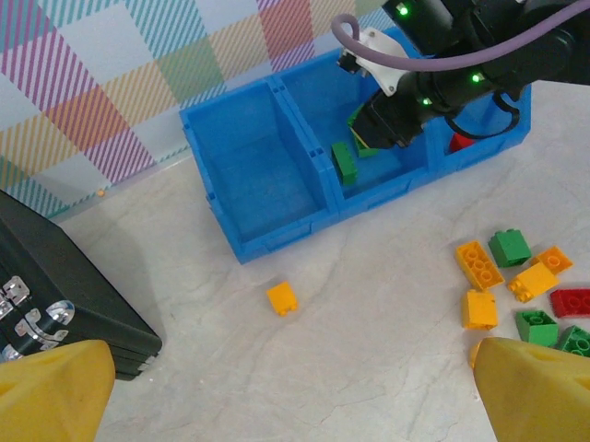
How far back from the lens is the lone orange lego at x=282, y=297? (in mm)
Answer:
About 481 millimetres
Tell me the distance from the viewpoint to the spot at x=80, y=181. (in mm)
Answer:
About 627 millimetres
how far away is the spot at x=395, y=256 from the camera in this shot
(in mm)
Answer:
About 513 millimetres
